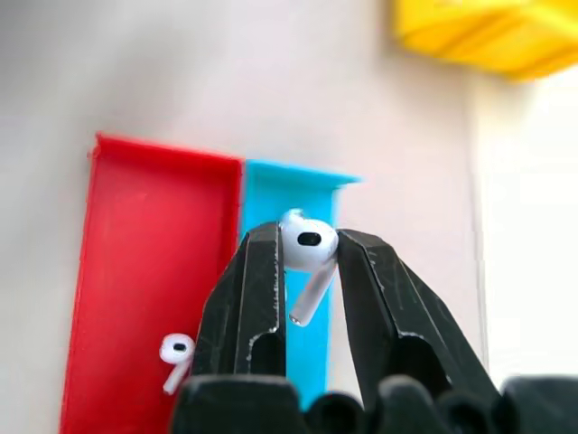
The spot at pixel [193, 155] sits seventeen centimetres from the camera.
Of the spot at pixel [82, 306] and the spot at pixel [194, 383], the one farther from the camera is the spot at pixel [82, 306].
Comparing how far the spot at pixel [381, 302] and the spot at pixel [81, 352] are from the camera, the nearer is the spot at pixel [381, 302].
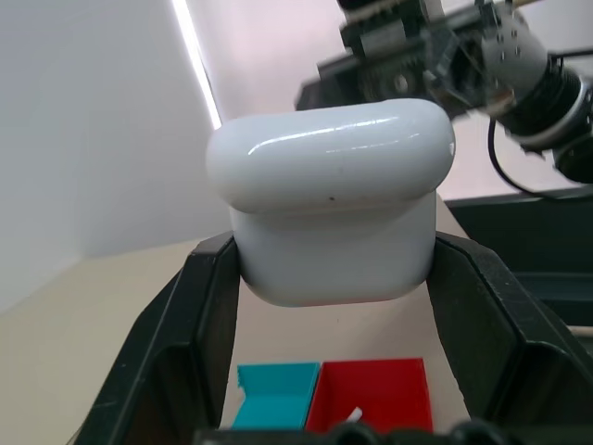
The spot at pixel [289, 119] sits eight centimetres from the camera.
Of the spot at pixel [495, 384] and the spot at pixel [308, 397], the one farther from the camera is the spot at pixel [308, 397].
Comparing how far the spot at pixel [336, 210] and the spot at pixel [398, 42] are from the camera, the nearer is the spot at pixel [336, 210].
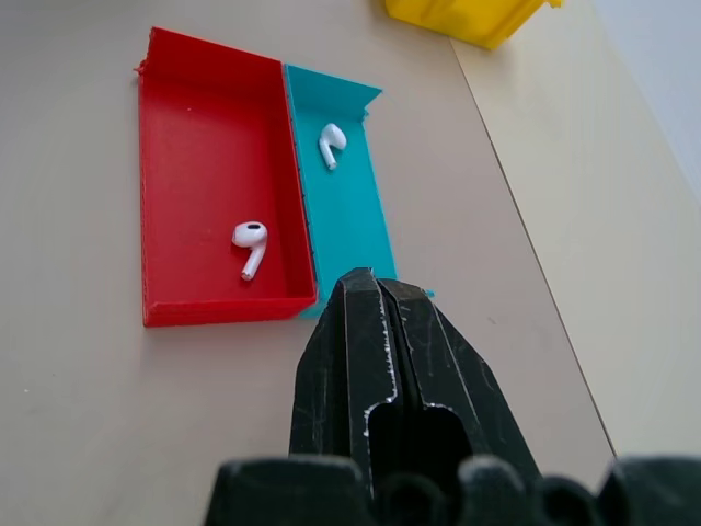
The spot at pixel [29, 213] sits nineteen centimetres from the camera.
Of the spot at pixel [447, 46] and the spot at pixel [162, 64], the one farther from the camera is the spot at pixel [447, 46].
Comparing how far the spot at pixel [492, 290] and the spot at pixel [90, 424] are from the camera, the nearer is the spot at pixel [90, 424].
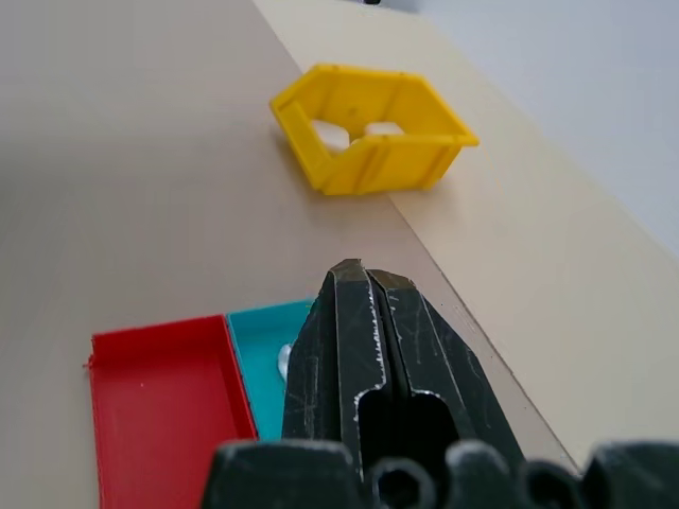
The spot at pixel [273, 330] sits twenty-eight centimetres from the camera.
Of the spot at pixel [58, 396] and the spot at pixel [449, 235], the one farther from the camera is the spot at pixel [449, 235].
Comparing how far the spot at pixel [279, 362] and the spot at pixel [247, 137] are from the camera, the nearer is the spot at pixel [279, 362].
